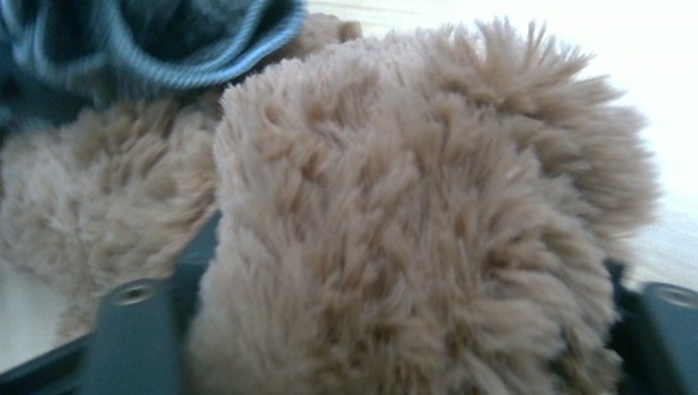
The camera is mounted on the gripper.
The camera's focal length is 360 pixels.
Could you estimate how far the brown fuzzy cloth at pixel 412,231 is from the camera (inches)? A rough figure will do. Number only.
3
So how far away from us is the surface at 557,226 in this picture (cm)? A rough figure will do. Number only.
7
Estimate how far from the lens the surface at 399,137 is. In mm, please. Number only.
74
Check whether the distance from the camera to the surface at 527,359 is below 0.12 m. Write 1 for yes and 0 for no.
1
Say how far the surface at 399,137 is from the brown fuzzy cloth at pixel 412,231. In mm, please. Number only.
20
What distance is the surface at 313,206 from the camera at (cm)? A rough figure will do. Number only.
7
